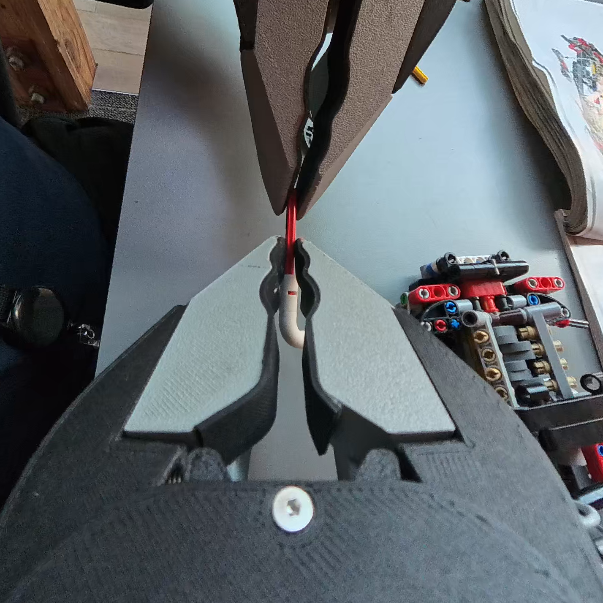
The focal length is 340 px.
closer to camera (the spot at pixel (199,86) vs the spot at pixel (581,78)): The spot at pixel (199,86).
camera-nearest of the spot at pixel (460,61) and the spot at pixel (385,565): The spot at pixel (385,565).
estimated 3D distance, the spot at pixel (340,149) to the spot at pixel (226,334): 9.2 cm.
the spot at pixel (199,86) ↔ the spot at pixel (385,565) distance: 23.9 cm.
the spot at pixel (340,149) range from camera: 13.5 cm.
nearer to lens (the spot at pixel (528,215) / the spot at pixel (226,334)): The spot at pixel (226,334).
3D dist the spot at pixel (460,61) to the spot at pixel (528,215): 13.9 cm.
